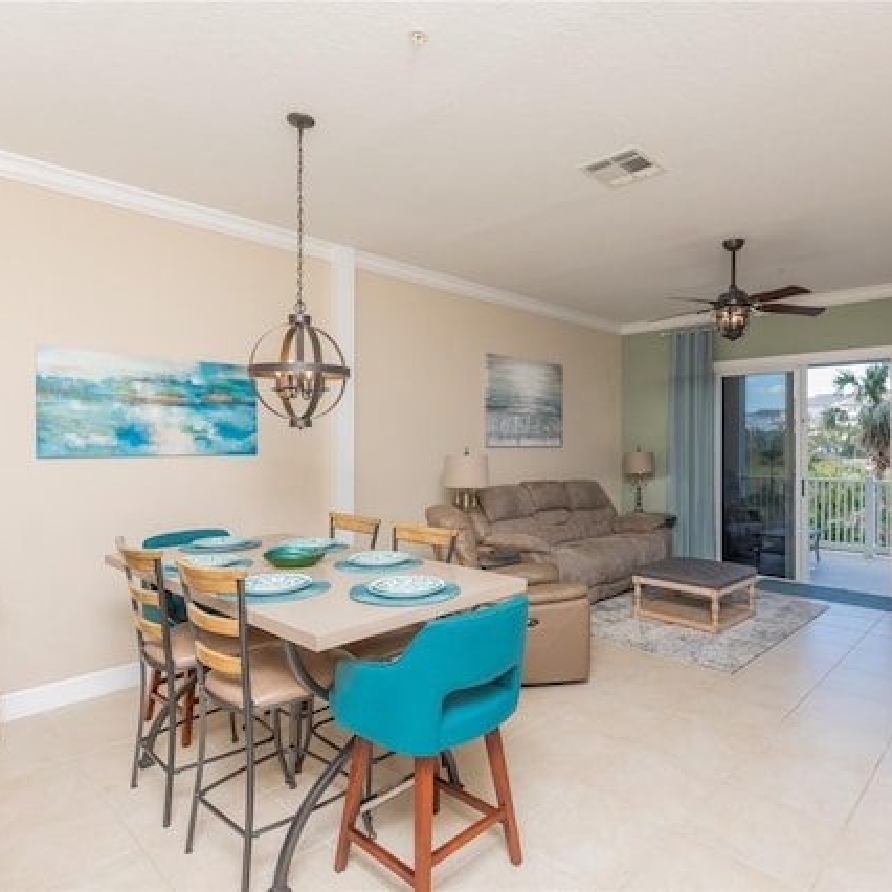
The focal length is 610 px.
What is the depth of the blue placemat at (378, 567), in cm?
255.9
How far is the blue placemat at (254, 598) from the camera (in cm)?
206.5
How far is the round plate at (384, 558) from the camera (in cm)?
263.1
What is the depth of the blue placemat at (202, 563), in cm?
243.9
